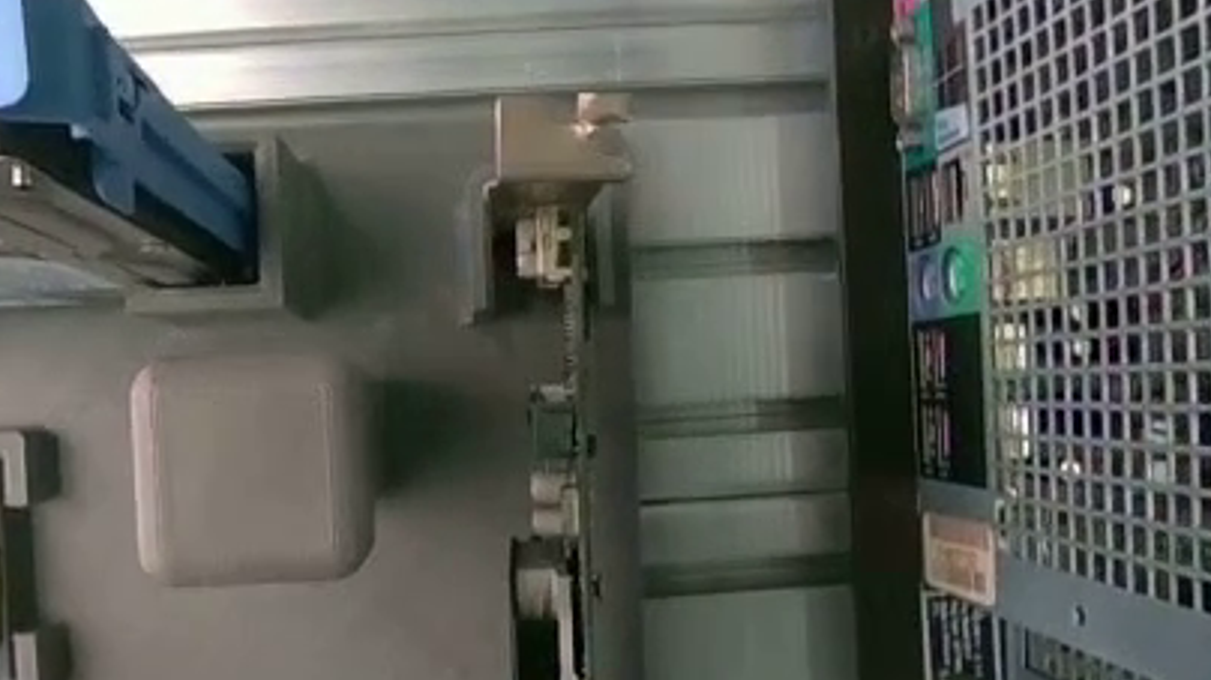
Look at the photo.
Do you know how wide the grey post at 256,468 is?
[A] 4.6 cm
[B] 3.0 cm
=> B
